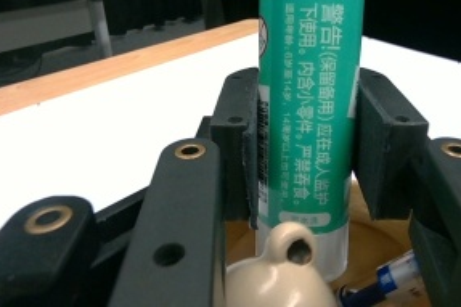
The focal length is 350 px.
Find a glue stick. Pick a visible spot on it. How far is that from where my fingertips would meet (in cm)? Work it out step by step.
Where the fingertips would meet: at (292, 99), depth ≈ 10.8 cm
Glue stick: at (307, 94), depth ≈ 8.6 cm
Forward = object depth - fingertip depth = 8.6 - 10.8 = -2.2 cm
Right of the fingertips ≈ 0.3 cm
Down from the fingertips ≈ 0.0 cm
Straight-line distance = sqrt(forward^2 + right^2 + down^2) = sqrt((-2.2)^2 + 0.3^2 + 0.0^2) = 2.2 cm
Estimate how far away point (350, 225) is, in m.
0.13
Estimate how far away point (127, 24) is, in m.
2.21
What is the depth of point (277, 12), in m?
0.09
